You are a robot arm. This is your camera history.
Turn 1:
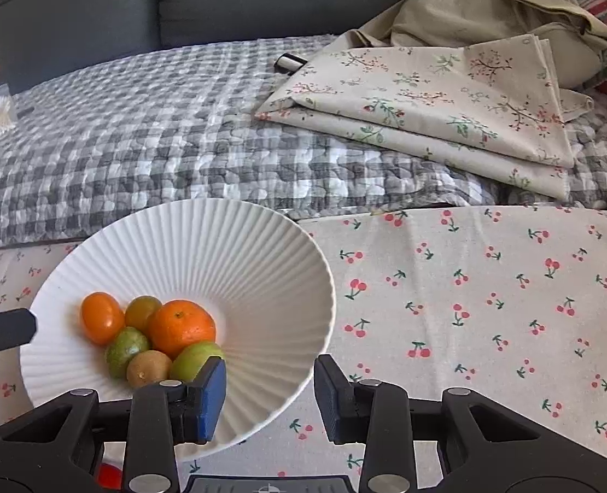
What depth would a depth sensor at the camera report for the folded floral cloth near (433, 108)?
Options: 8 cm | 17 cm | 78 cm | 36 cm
36 cm
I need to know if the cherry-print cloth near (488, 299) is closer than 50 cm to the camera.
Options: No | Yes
Yes
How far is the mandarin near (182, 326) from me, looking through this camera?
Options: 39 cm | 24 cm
24 cm
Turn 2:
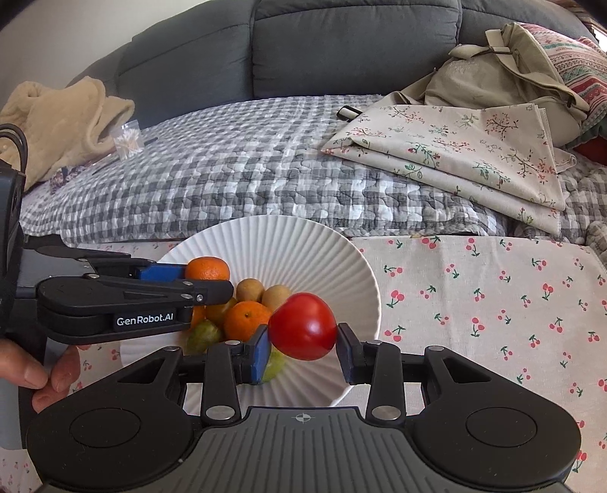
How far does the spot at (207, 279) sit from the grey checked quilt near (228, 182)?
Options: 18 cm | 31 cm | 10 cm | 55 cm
18 cm
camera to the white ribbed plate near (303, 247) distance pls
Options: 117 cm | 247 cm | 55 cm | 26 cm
26 cm
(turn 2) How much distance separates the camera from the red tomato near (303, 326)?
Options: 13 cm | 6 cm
13 cm
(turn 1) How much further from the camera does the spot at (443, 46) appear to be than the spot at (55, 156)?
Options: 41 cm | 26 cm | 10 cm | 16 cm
10 cm
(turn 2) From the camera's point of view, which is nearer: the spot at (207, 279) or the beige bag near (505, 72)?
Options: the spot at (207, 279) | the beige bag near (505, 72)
the spot at (207, 279)
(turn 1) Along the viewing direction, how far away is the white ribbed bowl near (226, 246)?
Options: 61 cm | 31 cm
31 cm
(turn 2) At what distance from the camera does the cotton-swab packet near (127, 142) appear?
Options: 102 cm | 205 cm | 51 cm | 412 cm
51 cm
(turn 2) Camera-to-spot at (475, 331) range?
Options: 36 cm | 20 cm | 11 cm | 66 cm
20 cm
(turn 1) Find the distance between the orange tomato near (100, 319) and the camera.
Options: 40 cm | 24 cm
24 cm
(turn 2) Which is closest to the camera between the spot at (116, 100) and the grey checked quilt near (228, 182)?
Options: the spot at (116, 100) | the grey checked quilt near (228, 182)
the grey checked quilt near (228, 182)
